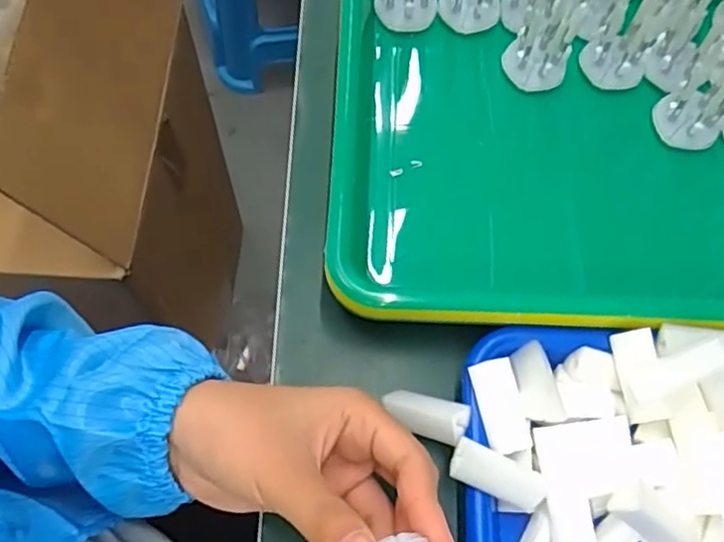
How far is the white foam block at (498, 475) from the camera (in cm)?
31.5
